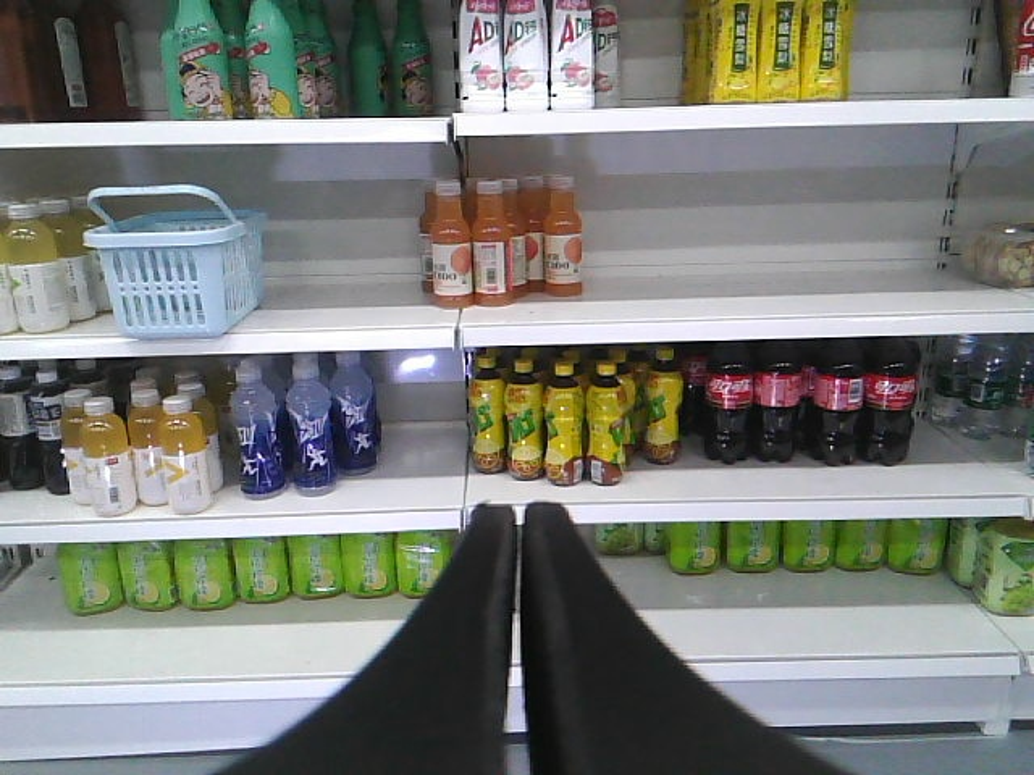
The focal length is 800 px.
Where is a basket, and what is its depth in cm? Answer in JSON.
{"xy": [175, 263], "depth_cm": 109.0}
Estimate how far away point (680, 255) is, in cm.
148.3
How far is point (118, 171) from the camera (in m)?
1.43
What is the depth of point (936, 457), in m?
1.19
